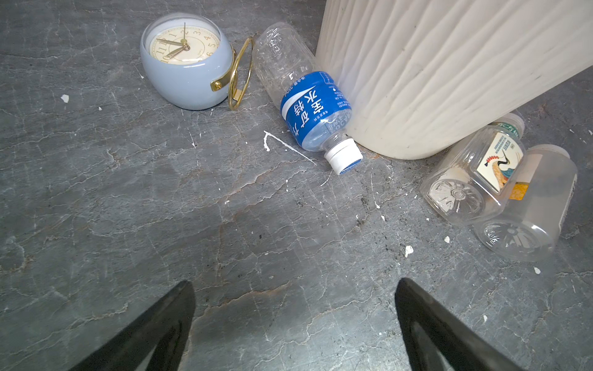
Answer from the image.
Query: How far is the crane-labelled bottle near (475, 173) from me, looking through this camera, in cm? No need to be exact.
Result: 19 cm
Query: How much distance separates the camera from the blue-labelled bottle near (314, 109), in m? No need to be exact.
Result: 0.19 m
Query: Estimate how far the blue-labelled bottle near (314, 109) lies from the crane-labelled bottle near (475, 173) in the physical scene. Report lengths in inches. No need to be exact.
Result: 6 in
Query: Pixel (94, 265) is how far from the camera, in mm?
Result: 163 mm
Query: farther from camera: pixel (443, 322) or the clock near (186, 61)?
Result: the clock near (186, 61)
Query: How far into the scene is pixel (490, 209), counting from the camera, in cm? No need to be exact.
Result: 19 cm
